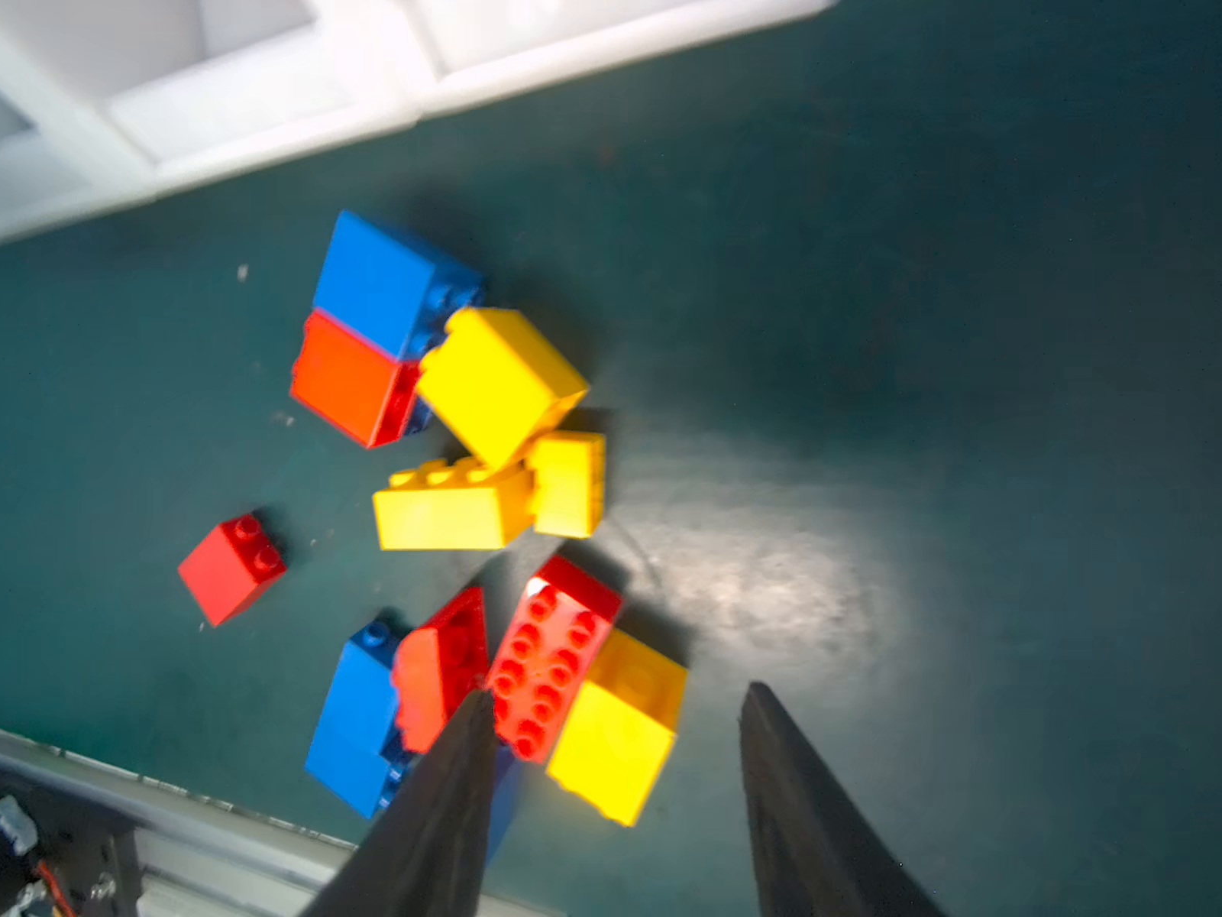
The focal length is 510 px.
Q1. From where this photo was taken, how far away is the red lego located at column 234, row 565?
A1. The range from the camera to the red lego located at column 234, row 565 is 8.9 inches.

Q2. Can I get the width of the red lego located at column 234, row 565?
A2. A gripper closing on the red lego located at column 234, row 565 needs an opening of about 1.7 inches.

Q3. I'd like the distance from the camera to the square yellow lego located at column 499, row 383.
A3. The square yellow lego located at column 499, row 383 sits 6.4 inches from the camera.

